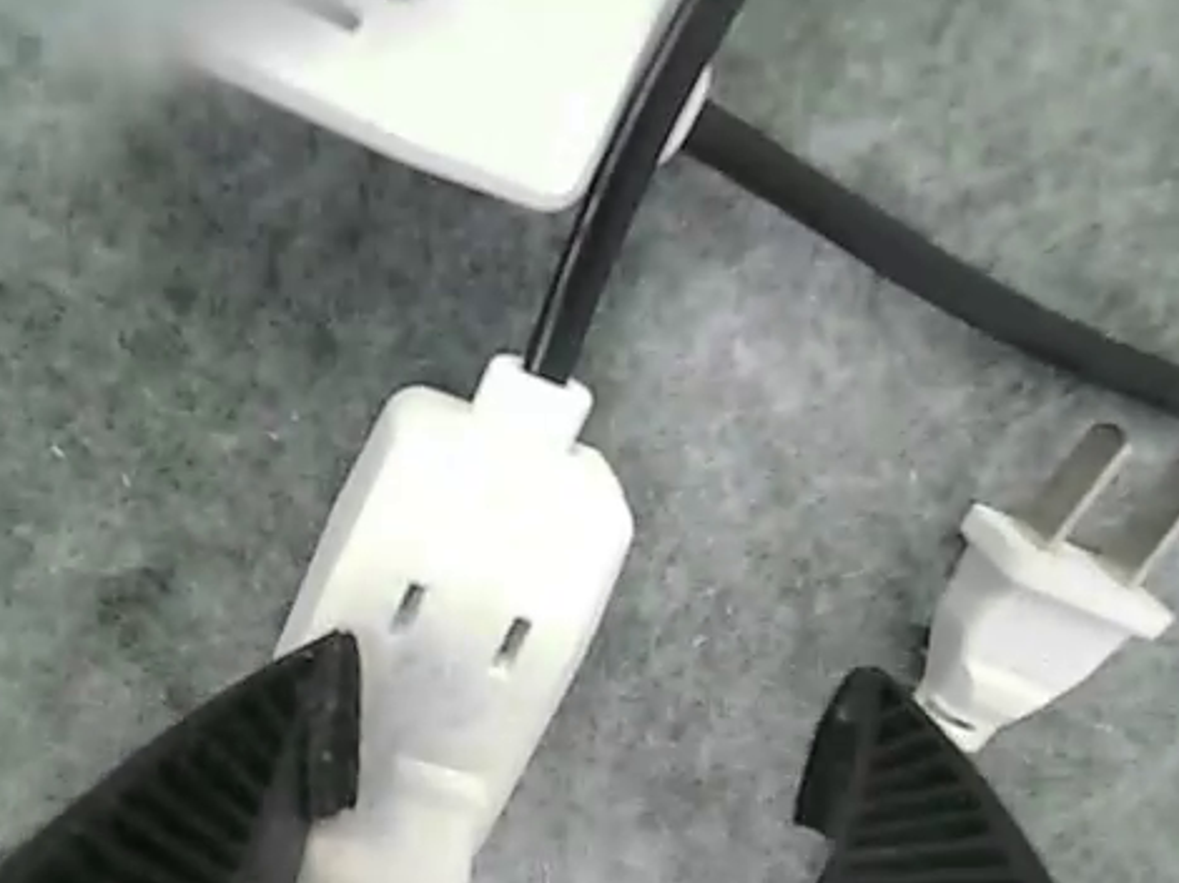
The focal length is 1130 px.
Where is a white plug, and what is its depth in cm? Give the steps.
Location: (1034, 608)
Endpoints: (1015, 514), (1108, 658)
Size in pixels = sqrt((1108 - 1015)**2 + (658 - 514)**2) = 171 px
Physical size ~ 2.0 cm
Distance from the camera = focal length * physical size / size in pixels = 1130 * 2.0 / 171 = 13.2 cm
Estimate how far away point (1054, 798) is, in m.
0.15
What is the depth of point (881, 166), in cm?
12.3
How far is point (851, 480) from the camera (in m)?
0.14
